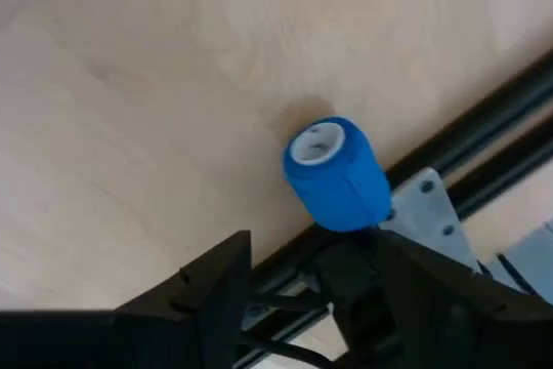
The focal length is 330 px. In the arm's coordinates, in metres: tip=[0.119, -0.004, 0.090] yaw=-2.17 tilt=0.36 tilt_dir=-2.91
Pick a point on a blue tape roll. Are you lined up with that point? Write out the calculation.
Blue tape roll: at (336, 175)
Where the gripper would land: (252, 123)
Offset right in the image ≈ 0.031 m
Offset up in the image ≈ -0.009 m
Image right, in the arm's axes = (cos(yaw), sin(yaw)) = (cos(-2.17), sin(-2.17)) = (-0.564, -0.826)
Image up, in the arm's axes = (-sin(yaw), cos(yaw)) = (0.826, -0.564)
Move = offset right · image right + offset up · image up = 0.031 · (-0.564, -0.826) + (-0.009) · (0.826, -0.564) = (-0.025, -0.021) m
Goal = tip + move = (0.119, -0.004) + (-0.025, -0.021) = (0.094, -0.025) m
Length of the move = √((-0.025)² + (-0.021)²) = 0.033 m
Lined up (within 0.02 m)? 0.033 ≥ 0.02, so no
